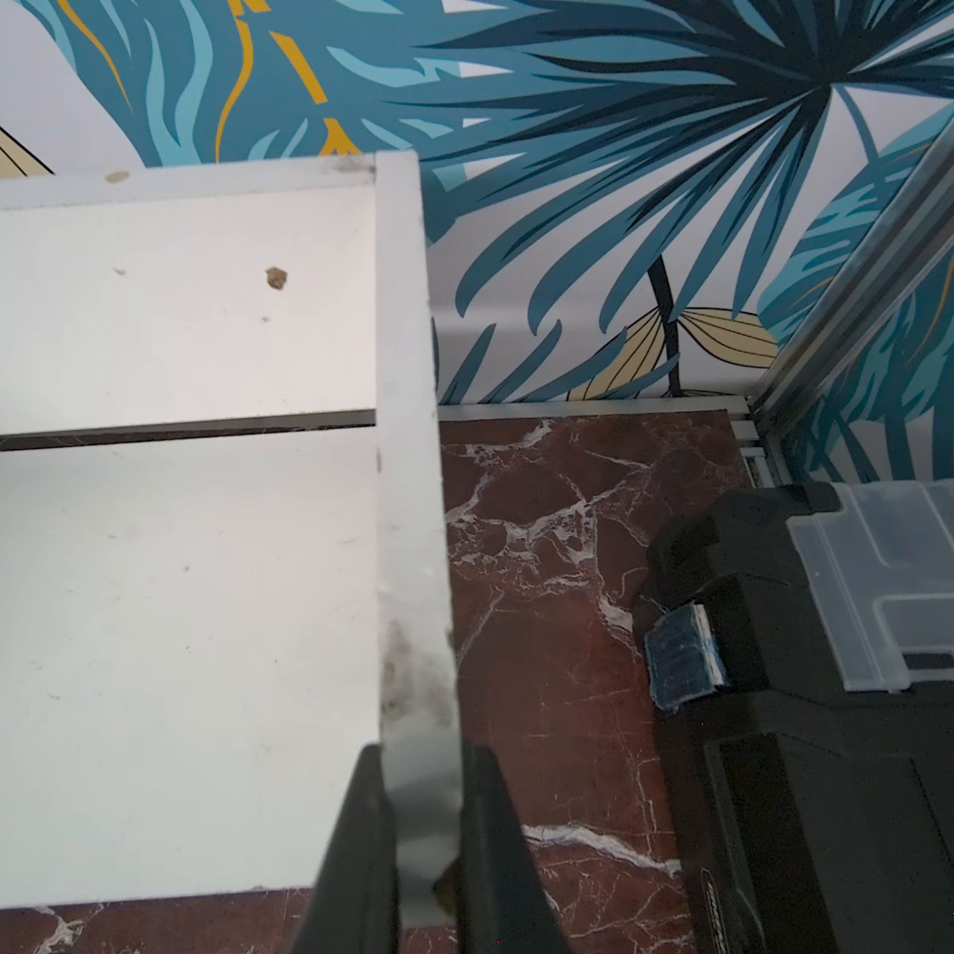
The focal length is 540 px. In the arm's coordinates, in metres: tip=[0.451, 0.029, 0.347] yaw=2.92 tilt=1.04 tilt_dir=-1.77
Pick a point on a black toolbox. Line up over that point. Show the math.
Black toolbox: pixel (923, 701)
Spot straight below the gripper: (436, 776)
Error right in the image ≈ 0.213 m
Error up in the image ≈ 0.042 m
Image right, in the arm's axes = (cos(yaw), sin(yaw)) = (cos(2.92), sin(2.92)) = (-0.976, 0.220)
Image up, in the arm's axes = (-sin(yaw), cos(yaw)) = (-0.220, -0.976)
Move = error right × image right + error up × image up = 0.213 × (-0.976, 0.220) + 0.042 × (-0.220, -0.976) = (-0.217, 0.006) m
New position = tip + move = (0.451, 0.029) + (-0.217, 0.006) = (0.234, 0.035) m
Length of the move = √((-0.217)² + 0.006²) = 0.217 m
Lined up to begin with (within 0.02 m)? 0.217 ≥ 0.02, so no
